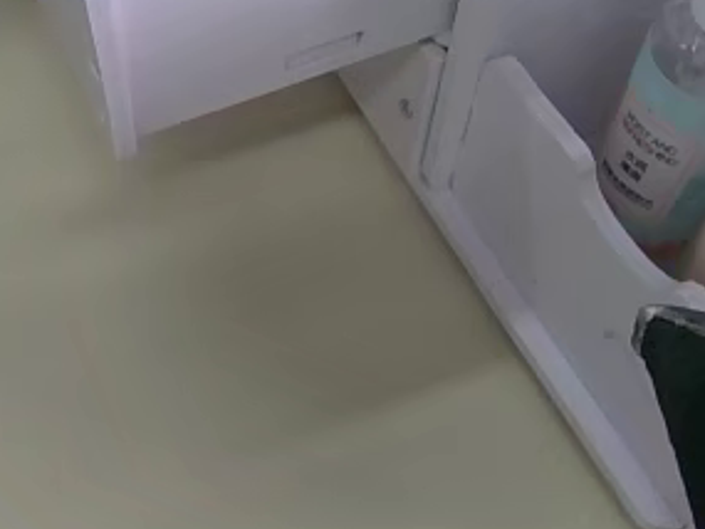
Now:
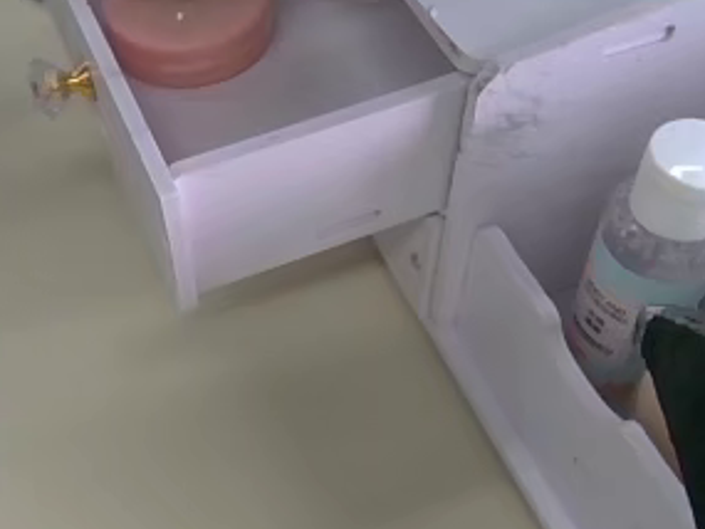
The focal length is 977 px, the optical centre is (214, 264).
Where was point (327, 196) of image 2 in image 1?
[306, 9]
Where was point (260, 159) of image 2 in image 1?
out of view
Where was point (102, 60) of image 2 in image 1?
out of view
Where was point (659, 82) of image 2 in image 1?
out of view
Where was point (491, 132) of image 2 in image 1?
out of view
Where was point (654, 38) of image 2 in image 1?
out of view
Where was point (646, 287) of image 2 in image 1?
out of view
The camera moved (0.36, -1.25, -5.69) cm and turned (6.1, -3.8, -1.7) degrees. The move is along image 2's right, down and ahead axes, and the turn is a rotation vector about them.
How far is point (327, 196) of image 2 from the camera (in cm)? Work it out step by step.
Same point in image 1: (306, 9)
Lens distortion: small
With the camera's turn undone = (306, 9) rotated by (-6.1, 3.8, 1.7) degrees = (375, 120)
Disparity in y = 120 - 196 = -76 px
Pixels from centre = 120 - 264 = -144 px
Depth = (focal length · move down - pixels from centre · move ahead) / disparity = (977 · (-1.25) - (-144) · (-5.69)) / (-76) = (-1221.25 - 819.36) / (-76) = -2040.61 / (-76) = 26.9 cm
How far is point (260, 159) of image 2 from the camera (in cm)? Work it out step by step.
Same point in image 1: out of view, so can't triangulate
Depth by eye ≈ 24.5 cm
